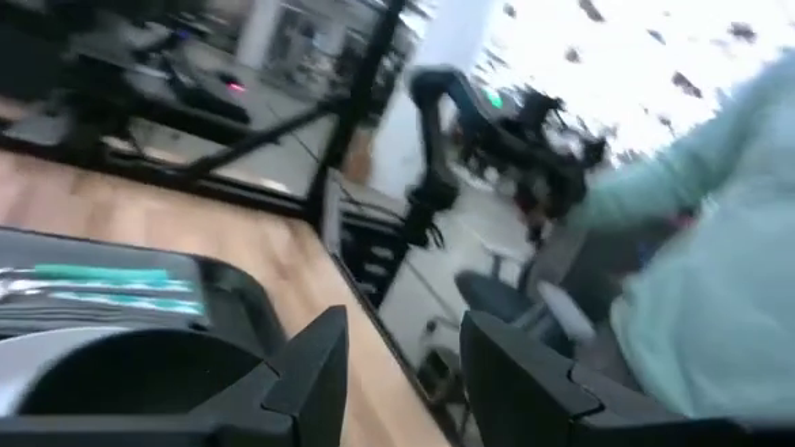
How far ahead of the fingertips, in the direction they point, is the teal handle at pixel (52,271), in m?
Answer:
0.234
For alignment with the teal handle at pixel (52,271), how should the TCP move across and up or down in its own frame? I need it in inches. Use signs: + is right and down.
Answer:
(-10.6, 3.3)
